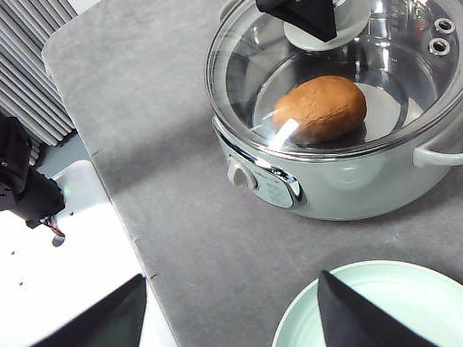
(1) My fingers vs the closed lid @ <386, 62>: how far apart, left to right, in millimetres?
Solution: 170 mm to the right
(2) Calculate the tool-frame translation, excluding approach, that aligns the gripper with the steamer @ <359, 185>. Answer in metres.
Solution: 0.109 m to the right / 0.051 m down
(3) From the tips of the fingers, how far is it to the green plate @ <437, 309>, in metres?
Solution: 0.306 m
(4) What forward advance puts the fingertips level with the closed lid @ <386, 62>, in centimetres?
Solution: 36.1 cm
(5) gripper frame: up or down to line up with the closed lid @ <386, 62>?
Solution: up
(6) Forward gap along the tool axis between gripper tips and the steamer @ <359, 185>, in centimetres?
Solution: 21.9 cm
